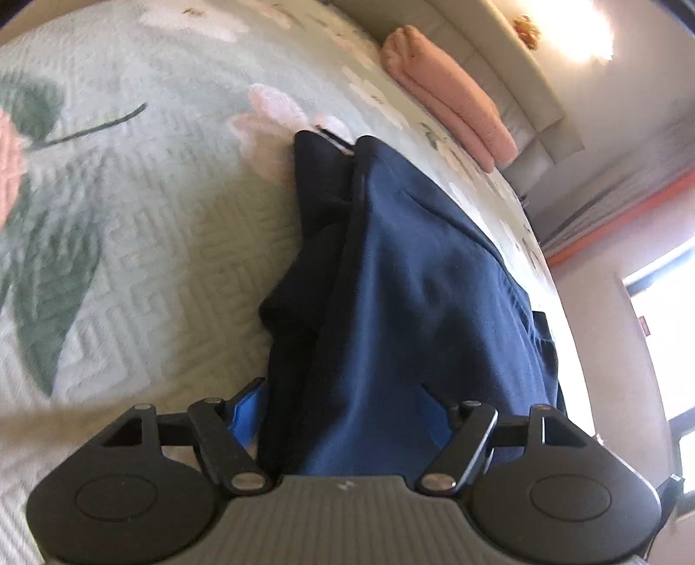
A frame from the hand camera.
- depth of point (220, 127)
Report lengths in mm.
- 209 millimetres
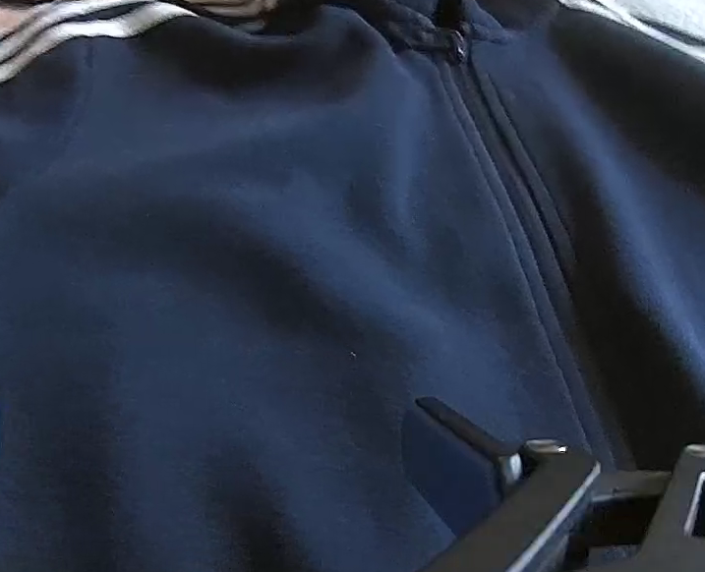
- depth of point (520, 7)
Report lengths in mm.
- 397 millimetres
